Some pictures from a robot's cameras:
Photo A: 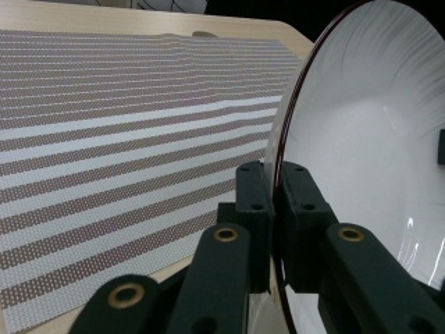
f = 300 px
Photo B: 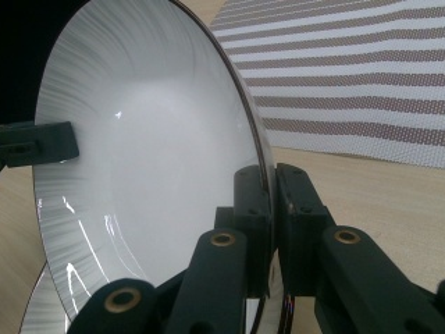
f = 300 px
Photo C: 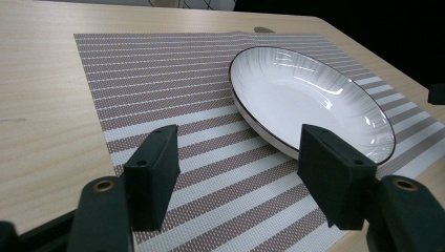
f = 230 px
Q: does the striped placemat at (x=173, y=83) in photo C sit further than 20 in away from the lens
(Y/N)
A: N
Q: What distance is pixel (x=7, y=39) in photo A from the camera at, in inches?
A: 12.3 in.
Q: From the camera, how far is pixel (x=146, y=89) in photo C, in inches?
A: Close to 8.9 in.
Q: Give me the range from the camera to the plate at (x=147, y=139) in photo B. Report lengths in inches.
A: Roughly 7.1 in from the viewpoint.
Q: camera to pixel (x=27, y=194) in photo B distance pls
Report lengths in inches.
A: The camera is 14.8 in from pixel (x=27, y=194) in photo B.
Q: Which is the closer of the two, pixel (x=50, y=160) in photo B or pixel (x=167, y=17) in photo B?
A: Pixel (x=167, y=17) in photo B, it seems.
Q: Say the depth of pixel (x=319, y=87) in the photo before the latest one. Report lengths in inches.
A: I'd estimate 9.3 in.
